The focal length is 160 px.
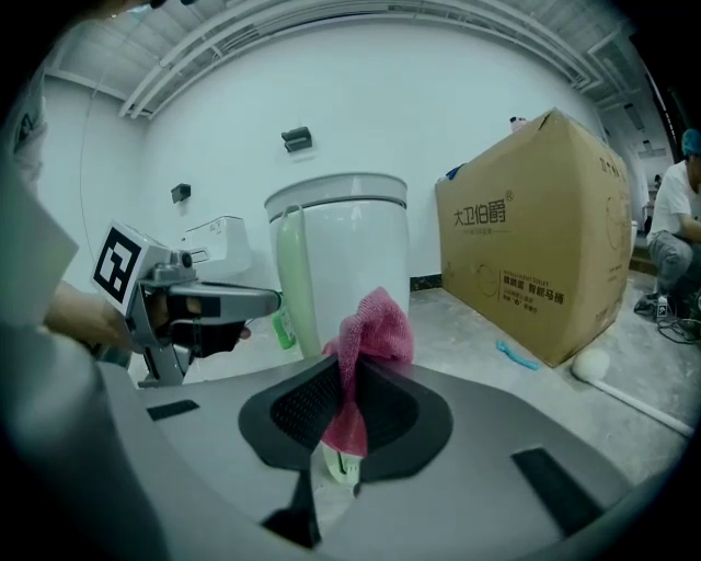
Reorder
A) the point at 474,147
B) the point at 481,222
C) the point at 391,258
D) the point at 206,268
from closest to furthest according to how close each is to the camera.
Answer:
1. the point at 391,258
2. the point at 481,222
3. the point at 206,268
4. the point at 474,147

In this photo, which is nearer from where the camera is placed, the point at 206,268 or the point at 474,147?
the point at 206,268

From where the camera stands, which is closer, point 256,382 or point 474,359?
point 256,382

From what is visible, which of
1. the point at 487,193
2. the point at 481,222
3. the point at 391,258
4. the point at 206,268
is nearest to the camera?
the point at 391,258

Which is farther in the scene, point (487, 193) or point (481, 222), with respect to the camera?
point (481, 222)

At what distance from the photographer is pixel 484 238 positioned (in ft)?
1.74

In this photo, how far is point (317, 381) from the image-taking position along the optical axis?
0.245ft

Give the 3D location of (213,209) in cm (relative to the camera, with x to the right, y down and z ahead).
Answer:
(-107.2, -52.1, 99.9)

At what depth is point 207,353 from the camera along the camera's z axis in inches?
6.11

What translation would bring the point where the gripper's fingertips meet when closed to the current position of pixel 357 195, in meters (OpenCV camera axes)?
(0.014, -0.179, 0.134)

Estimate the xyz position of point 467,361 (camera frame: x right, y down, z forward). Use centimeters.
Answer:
(33.0, 24.1, 39.9)

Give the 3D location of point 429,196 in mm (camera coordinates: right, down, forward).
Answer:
(464, -493, 899)

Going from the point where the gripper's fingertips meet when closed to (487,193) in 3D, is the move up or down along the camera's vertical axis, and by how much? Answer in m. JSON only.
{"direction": "up", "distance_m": 0.350}

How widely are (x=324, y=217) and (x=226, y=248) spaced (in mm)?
753

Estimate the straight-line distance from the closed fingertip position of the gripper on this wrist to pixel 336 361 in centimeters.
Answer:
1.5

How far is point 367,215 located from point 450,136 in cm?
115.2

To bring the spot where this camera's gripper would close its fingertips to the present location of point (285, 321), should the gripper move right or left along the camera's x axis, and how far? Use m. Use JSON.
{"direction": "left", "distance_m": 0.249}

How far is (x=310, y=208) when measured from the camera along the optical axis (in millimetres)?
242

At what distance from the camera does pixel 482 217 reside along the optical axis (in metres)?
0.52

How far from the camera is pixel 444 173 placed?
0.86 metres

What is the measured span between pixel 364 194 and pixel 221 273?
795 millimetres

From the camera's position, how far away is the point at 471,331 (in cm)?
51.9

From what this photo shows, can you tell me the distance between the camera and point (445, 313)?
0.68 meters

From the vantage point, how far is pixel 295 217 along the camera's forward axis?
0.24 m

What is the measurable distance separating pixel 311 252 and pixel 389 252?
12.9 cm

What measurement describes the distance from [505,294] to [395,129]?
1068 mm

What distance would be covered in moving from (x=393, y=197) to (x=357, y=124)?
0.98 m
